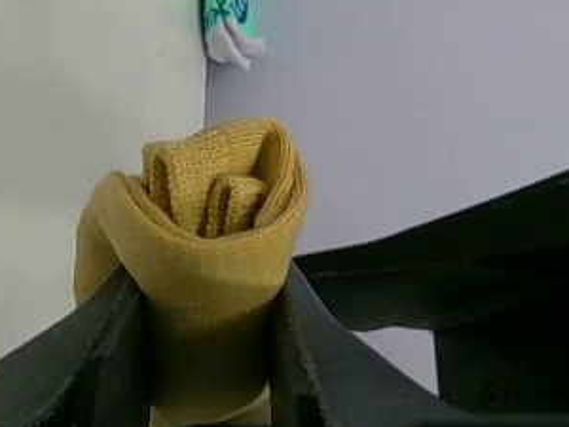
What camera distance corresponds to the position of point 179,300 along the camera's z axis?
120mm

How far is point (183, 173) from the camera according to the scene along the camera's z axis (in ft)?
0.402

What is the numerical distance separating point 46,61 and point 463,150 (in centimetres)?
41.6

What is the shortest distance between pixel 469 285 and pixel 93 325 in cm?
9.0

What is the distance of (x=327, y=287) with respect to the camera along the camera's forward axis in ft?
0.530

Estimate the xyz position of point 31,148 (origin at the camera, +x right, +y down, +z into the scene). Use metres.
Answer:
(-0.127, -0.032, 0.365)

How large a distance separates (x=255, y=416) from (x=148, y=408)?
2.7 cm

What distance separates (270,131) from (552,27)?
60.8 cm

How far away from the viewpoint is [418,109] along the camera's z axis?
0.689m

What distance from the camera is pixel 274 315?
0.125 meters

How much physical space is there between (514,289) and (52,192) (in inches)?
11.07

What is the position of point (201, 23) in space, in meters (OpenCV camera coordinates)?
(-0.074, -0.170, 0.657)

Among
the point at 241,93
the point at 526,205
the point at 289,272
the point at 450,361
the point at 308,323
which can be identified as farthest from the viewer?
the point at 241,93

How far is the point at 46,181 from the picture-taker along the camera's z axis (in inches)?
15.05

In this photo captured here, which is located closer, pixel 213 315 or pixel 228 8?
pixel 213 315

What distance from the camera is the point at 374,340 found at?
0.682 metres

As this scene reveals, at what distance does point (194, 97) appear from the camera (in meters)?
0.642

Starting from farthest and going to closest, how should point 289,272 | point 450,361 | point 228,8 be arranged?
1. point 228,8
2. point 450,361
3. point 289,272

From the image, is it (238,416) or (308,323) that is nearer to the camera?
(308,323)

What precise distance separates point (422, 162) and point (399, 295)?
532 mm

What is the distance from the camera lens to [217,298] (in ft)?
0.393

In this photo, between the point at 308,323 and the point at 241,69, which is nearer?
the point at 308,323

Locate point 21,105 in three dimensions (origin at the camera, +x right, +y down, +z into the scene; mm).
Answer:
(-128, -53, 353)
